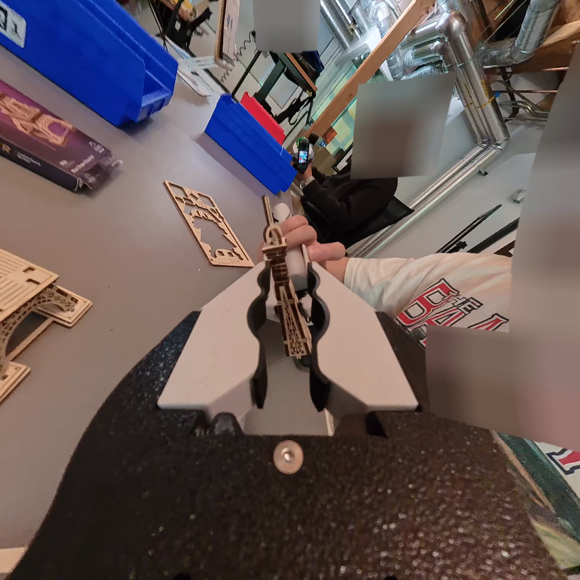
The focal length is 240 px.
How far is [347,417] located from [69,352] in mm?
190

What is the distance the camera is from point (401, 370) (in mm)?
73

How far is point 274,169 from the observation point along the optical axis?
0.741 meters

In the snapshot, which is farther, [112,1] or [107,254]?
[112,1]

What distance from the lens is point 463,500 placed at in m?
0.044

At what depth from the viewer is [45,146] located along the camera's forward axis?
229 millimetres

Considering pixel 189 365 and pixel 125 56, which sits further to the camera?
pixel 125 56

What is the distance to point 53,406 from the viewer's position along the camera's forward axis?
142mm

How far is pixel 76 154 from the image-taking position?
0.251 m

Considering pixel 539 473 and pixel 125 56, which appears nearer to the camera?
pixel 539 473

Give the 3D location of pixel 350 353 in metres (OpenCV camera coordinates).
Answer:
(0.019, 0.021, 0.078)

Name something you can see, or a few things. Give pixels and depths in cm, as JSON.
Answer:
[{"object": "grey table", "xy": [125, 282], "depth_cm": 22.3}, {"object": "cut-out wooden sheet", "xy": [210, 229], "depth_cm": 38.0}, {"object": "purple box", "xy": [47, 135], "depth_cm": 24.0}, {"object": "slim wooden tower spire", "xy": [284, 301], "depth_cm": 16.3}]

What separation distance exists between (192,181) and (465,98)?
4046 mm

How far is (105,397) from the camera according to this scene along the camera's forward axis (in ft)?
0.528

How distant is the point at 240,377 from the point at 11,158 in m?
0.308

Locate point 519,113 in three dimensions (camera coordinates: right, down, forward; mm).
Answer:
(3023, -2319, 3202)

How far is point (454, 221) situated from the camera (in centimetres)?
321.3

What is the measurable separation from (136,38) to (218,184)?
27.1cm
